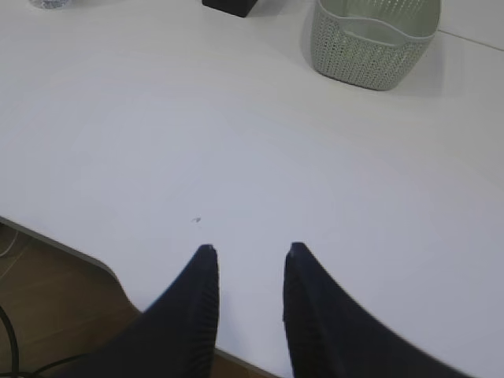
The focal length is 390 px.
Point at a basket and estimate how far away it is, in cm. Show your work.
Location: (368, 42)
Edges: (311, 45), (428, 45)
Size in pixels = 428 - 311 = 117 px
Physical size ≈ 14.0 cm
Depth = focal length · physical size / size in pixels = 390 · 14.0 / 117 = 46.7 cm
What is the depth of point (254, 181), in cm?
40.9
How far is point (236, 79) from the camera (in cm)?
50.6
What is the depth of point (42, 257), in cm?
114.9
